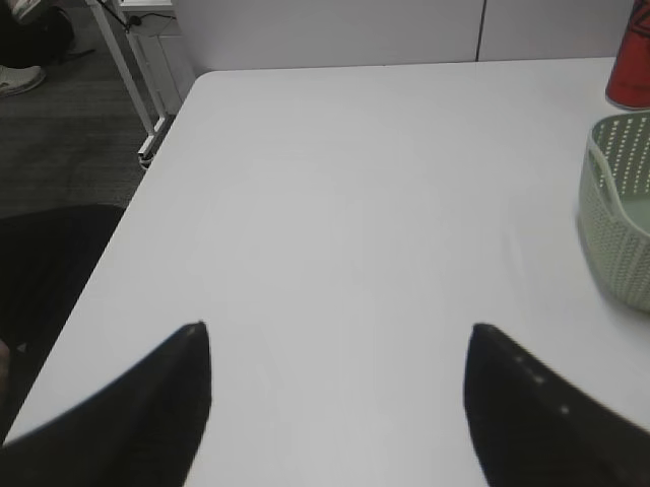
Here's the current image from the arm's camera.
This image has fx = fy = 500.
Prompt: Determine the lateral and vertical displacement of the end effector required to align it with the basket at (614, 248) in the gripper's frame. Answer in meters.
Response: Right 0.213 meters, down 0.077 meters

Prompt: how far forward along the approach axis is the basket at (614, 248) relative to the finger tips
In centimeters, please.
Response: 24.7 centimeters

